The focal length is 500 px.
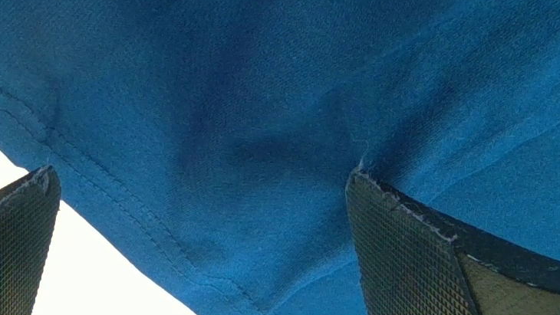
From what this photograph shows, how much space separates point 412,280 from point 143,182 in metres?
0.090

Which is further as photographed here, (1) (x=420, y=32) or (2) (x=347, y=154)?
(2) (x=347, y=154)

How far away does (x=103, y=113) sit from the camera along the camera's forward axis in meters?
0.145

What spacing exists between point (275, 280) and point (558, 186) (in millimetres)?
93

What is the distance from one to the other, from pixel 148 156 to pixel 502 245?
10.0cm

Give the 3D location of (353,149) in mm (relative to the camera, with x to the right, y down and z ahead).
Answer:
(20, -3, 145)

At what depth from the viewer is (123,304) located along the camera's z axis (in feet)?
0.708

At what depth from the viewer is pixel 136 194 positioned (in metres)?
0.164

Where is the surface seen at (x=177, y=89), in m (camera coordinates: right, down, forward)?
(-0.030, -0.019, 0.139)

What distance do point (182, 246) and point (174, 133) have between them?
0.045 meters

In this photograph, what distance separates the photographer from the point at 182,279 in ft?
0.597

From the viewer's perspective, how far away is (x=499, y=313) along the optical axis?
0.079 metres

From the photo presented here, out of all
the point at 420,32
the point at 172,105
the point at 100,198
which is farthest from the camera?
the point at 100,198

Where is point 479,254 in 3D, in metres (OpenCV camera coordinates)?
(0.033, 0.016, 0.091)

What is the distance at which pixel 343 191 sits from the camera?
154 millimetres

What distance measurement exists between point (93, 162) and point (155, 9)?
58mm

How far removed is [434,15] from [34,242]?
0.369ft

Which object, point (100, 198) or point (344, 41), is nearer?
point (344, 41)

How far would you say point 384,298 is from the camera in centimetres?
12.4

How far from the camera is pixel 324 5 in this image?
0.391 ft

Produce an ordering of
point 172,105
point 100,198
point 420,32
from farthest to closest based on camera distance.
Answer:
point 100,198 > point 172,105 > point 420,32

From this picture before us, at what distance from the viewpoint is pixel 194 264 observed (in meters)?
0.177
